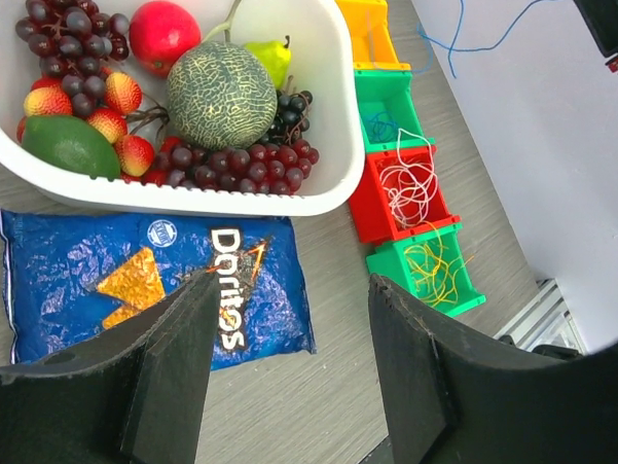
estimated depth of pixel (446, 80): 31.5 in
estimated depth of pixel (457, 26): 31.1 in
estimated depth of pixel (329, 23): 18.2 in
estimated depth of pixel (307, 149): 17.7 in
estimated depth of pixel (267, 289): 18.2 in
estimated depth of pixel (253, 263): 17.9 in
